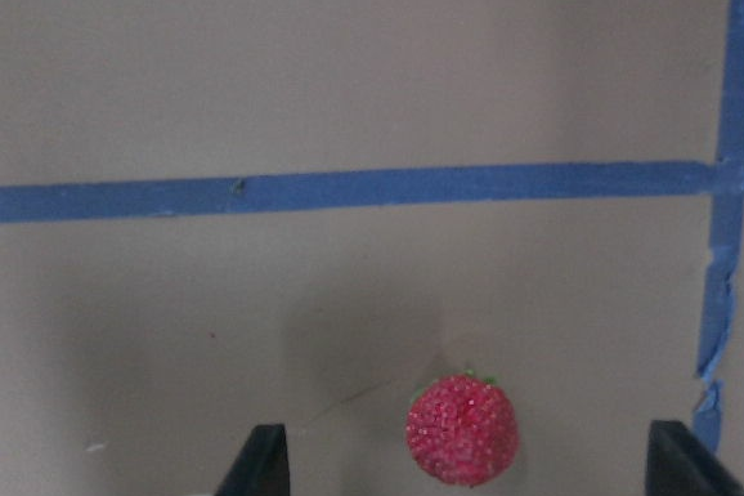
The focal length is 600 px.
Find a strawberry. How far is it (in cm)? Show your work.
Position in the image: (461, 428)
Edge pixels: (429, 388), (497, 474)
Apparent span = √((497 - 429)² + (474 - 388)²) = 110 px
Actual span ≈ 3.0 cm
Distance = focal length · actual span / apparent span = 600 · 3.0 / 110 = 16.4 cm
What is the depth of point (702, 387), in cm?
18.8
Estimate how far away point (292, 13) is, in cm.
15.5
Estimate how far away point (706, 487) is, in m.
0.113
